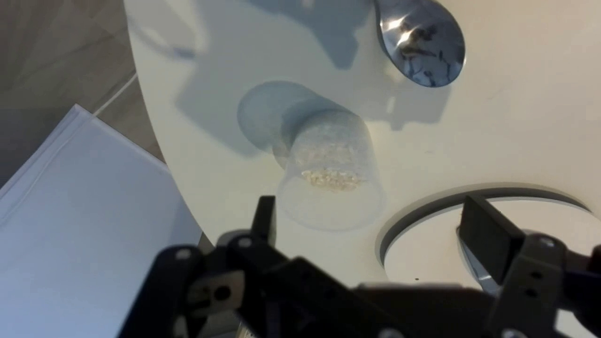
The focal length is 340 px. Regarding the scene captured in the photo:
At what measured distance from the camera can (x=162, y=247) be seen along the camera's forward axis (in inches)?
50.14

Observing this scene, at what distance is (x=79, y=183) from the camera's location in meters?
1.113

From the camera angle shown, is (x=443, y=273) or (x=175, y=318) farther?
(x=443, y=273)

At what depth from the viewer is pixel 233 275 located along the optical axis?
0.367ft

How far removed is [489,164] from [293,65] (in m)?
0.173

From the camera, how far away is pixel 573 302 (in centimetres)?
11.3

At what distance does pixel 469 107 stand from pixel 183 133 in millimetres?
218

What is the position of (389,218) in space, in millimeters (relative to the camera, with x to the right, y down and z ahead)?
(84, 47, 334)

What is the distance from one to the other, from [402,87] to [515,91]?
73 millimetres

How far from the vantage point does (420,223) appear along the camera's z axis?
1.009 ft

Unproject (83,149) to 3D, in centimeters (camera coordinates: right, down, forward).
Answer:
(-74.1, -6.9, 116.5)

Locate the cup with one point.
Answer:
(300, 206)

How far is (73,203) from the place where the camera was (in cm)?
107.8

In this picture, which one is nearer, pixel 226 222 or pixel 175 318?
pixel 175 318

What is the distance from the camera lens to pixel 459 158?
272 millimetres

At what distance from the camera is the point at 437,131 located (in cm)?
25.5

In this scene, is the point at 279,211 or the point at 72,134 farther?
the point at 72,134

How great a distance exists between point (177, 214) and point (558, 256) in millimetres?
1401
